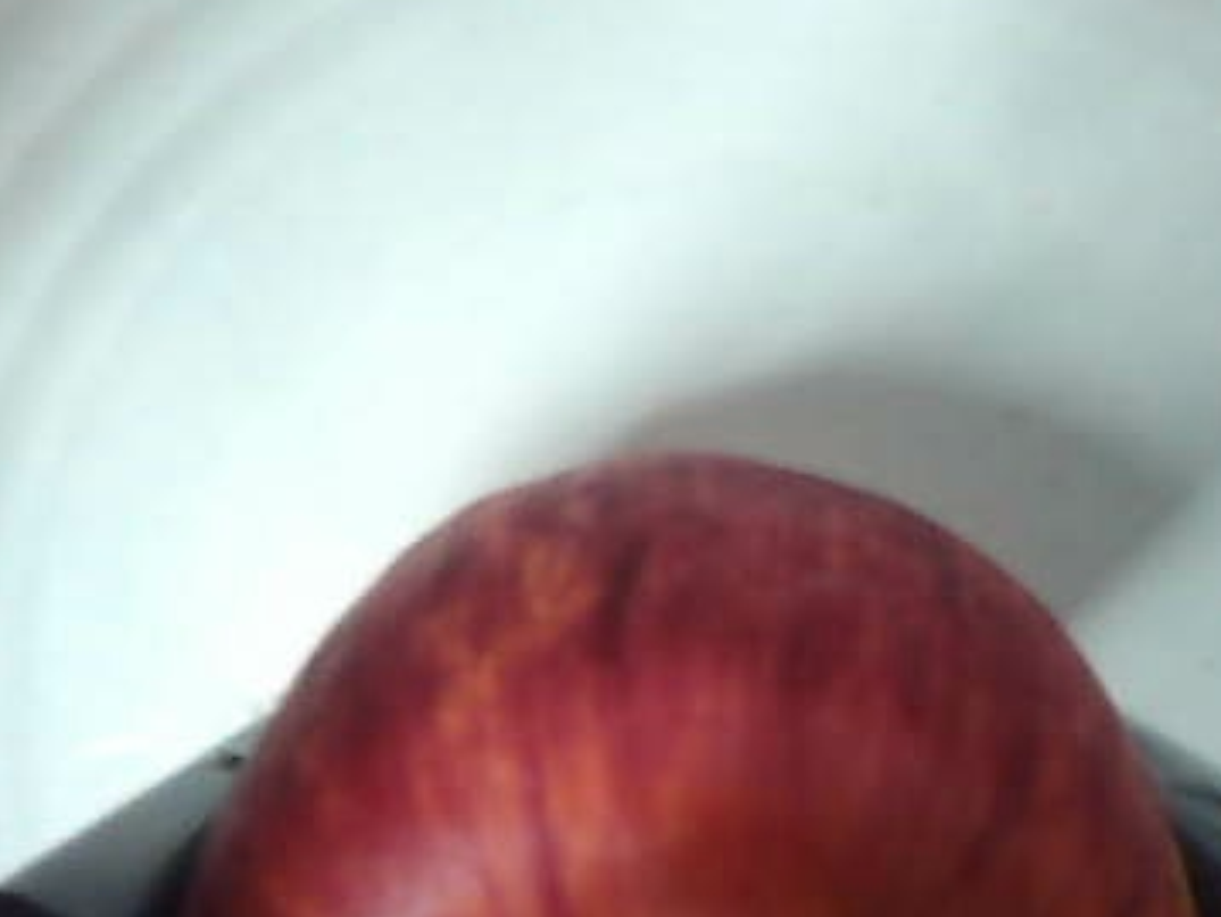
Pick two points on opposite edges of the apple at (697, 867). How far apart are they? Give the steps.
Actual size: about 5.8 cm
Endpoints: (196, 867), (1178, 867)
Size in the image = 1178 - 196 = 982 px
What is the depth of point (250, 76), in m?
0.138
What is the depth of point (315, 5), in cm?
13.7
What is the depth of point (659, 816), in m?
0.078
